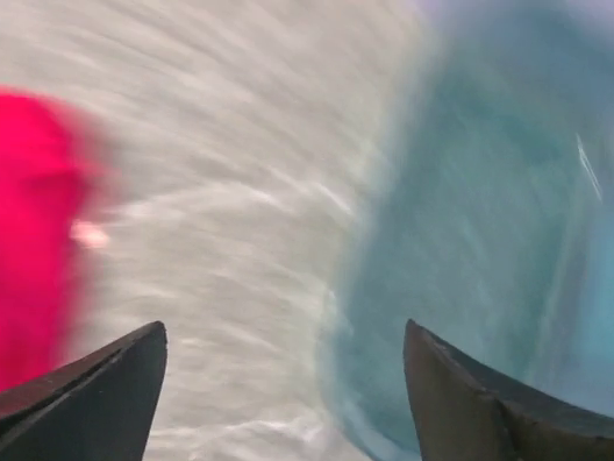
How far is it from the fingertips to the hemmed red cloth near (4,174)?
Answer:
8.6 inches
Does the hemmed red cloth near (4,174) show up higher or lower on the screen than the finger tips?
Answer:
higher
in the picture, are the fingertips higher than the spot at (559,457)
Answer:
yes
